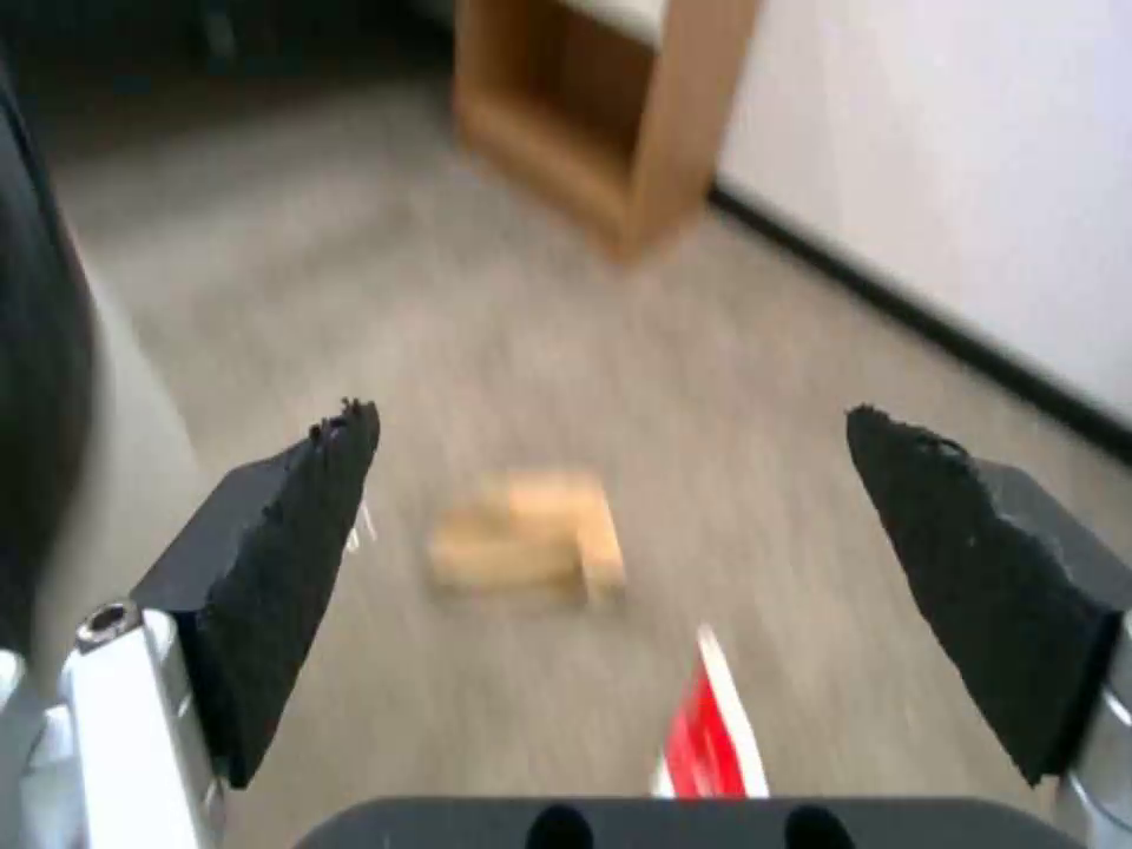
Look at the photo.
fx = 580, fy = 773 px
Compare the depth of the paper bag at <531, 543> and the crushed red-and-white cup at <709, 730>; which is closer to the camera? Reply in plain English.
Of the crushed red-and-white cup at <709, 730> and the paper bag at <531, 543>, the one nearer the lens is the crushed red-and-white cup.
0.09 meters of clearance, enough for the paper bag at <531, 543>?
no
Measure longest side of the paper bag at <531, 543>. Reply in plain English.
Taking its longest dimension, the paper bag at <531, 543> measures about 7.5 inches.
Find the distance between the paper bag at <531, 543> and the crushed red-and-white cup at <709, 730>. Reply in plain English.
A string stretched from the paper bag at <531, 543> to the crushed red-and-white cup at <709, 730> would measure 7.9 inches.
